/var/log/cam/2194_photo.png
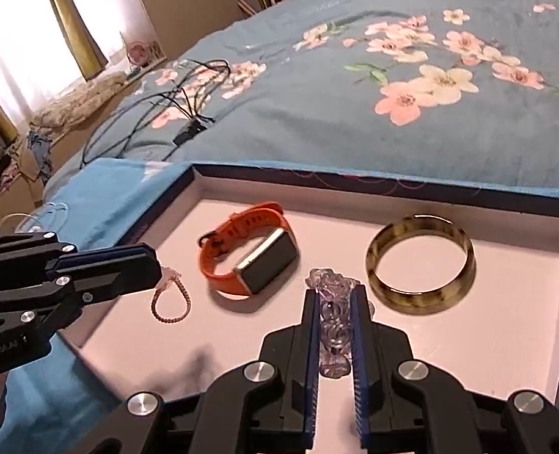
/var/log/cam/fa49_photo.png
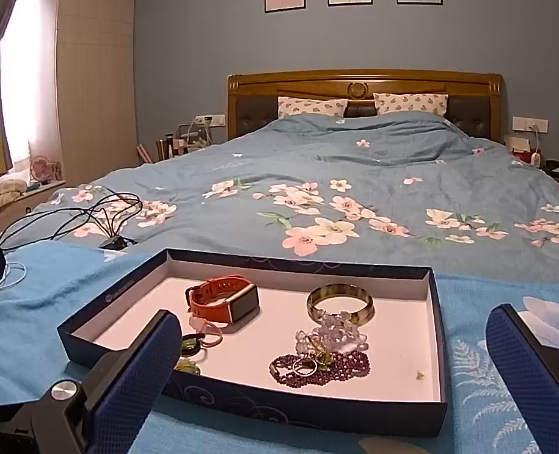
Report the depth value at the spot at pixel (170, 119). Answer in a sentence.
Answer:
The spot at pixel (170, 119) lies at roughly 281.4 centimeters from the camera.
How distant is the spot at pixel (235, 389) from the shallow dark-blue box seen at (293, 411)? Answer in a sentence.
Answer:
A straight line from the shallow dark-blue box seen at (293, 411) to the spot at pixel (235, 389) would be 3.8 centimeters long.
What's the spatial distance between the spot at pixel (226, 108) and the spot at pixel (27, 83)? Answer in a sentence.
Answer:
Measured point to point, the spot at pixel (226, 108) and the spot at pixel (27, 83) are 157.6 centimeters apart.
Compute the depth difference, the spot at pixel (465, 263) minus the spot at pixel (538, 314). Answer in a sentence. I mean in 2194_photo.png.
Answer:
Relative to the camera, the spot at pixel (465, 263) is deeper than the spot at pixel (538, 314) by 2.8 centimeters.
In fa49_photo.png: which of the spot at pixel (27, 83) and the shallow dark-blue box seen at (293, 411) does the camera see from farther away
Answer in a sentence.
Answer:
Between the shallow dark-blue box seen at (293, 411) and the spot at pixel (27, 83), the one that lies farther from the camera is the spot at pixel (27, 83).
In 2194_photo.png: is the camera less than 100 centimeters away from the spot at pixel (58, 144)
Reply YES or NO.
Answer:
NO
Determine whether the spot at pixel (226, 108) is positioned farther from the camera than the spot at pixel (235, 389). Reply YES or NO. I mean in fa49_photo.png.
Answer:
YES
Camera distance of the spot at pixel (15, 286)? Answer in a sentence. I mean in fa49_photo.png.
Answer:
Relative to the camera, the spot at pixel (15, 286) sits at a depth of 39.7 centimeters.
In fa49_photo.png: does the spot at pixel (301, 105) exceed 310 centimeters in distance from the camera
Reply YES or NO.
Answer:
NO
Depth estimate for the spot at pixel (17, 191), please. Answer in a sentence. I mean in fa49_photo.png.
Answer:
Measured from the camera, the spot at pixel (17, 191) is 196.6 centimeters away.
